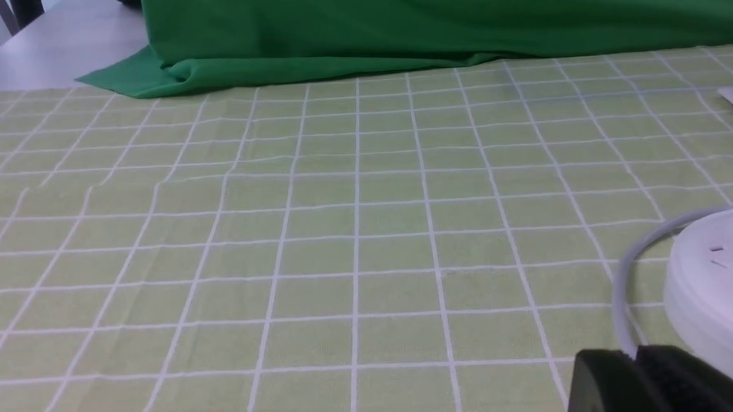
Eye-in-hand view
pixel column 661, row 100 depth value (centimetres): 58.1
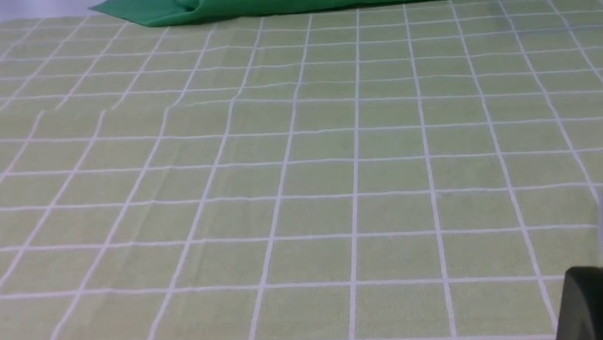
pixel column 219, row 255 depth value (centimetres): 38.0
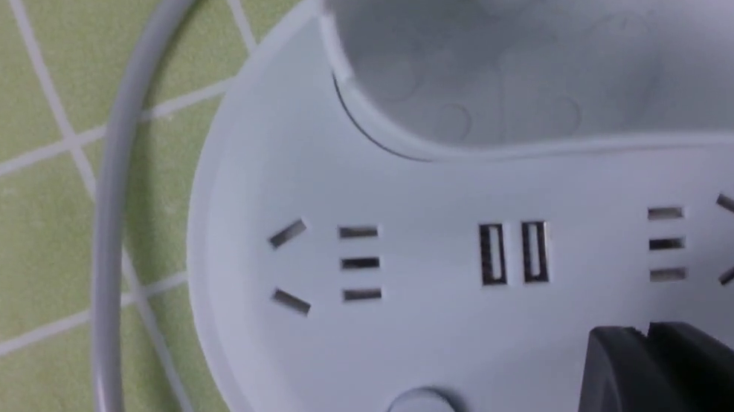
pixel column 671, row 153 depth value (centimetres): 13.5
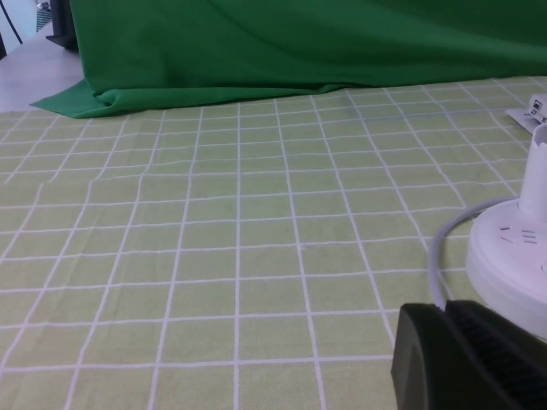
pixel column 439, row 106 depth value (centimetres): 62.2
